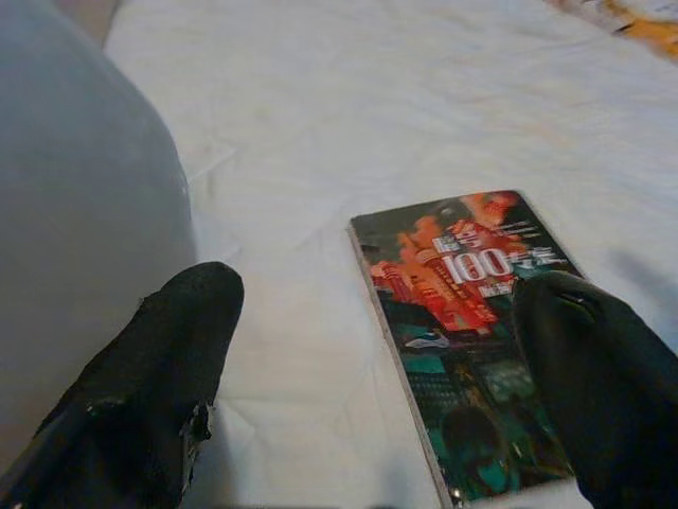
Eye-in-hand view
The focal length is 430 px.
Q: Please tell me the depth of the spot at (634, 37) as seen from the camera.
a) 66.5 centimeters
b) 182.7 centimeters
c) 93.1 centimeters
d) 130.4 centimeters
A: a
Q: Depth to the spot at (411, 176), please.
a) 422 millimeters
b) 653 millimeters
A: a
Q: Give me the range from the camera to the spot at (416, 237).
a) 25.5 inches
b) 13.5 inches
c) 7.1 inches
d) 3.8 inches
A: b
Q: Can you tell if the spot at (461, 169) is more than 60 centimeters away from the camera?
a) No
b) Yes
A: a
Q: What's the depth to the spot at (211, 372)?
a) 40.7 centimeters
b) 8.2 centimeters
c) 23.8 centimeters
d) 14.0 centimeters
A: b
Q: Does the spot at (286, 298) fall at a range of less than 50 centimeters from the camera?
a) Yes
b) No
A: a
